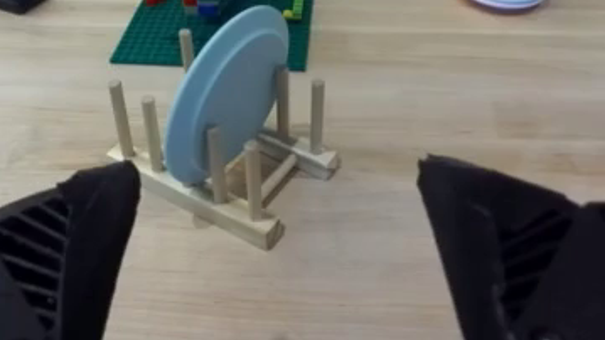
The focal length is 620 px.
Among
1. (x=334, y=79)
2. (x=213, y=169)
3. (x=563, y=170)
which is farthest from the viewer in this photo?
(x=334, y=79)

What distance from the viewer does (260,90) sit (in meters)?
0.36

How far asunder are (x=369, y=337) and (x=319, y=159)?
0.394ft

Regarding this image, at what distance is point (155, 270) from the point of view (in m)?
0.35

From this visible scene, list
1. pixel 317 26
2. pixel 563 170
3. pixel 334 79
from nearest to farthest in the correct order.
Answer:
pixel 563 170 < pixel 334 79 < pixel 317 26

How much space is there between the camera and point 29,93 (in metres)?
0.46

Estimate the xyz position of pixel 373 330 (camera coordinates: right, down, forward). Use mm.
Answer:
(36, 82, 325)

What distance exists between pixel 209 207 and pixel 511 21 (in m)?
0.34

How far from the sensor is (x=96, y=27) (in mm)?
534

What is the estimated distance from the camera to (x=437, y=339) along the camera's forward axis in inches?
12.68

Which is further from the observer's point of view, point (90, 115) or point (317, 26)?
point (317, 26)

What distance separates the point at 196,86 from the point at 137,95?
174 mm

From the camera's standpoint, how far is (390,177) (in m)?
0.40

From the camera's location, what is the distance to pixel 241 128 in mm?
363

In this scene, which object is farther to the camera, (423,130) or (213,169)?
(423,130)

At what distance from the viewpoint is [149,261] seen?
353 millimetres

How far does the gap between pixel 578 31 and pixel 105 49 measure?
1.331ft

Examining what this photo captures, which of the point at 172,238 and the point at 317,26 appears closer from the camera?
the point at 172,238

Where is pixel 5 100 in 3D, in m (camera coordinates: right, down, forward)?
(-0.227, -0.053, 0.459)

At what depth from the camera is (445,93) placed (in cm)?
46.9

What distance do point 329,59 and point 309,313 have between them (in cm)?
23.9

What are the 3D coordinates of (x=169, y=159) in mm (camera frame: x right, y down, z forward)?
(-72, -6, 328)
